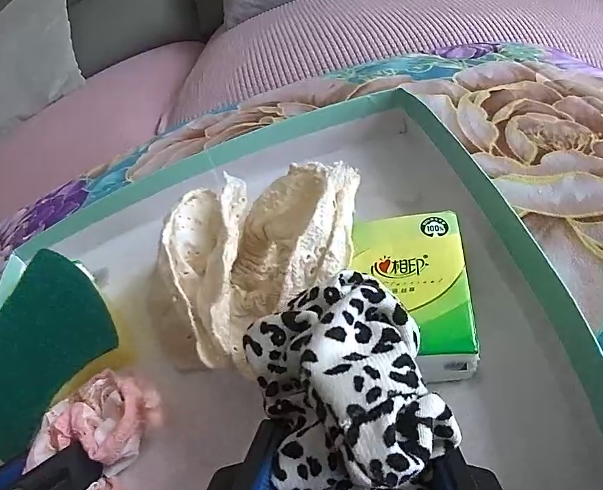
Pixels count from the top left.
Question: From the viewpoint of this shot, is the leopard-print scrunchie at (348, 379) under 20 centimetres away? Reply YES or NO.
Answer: YES.

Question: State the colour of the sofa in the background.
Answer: Pink, with some grey

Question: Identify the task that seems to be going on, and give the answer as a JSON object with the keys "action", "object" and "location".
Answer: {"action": "gripping or placing", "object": "black-and-white spotted fabric item", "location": "shallow tray with a green rim"}

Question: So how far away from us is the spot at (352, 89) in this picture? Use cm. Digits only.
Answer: 32.0

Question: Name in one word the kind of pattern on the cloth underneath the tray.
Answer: Floral

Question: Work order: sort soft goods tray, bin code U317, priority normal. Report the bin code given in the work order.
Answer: U317

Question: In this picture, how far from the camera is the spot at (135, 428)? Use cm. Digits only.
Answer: 14.5

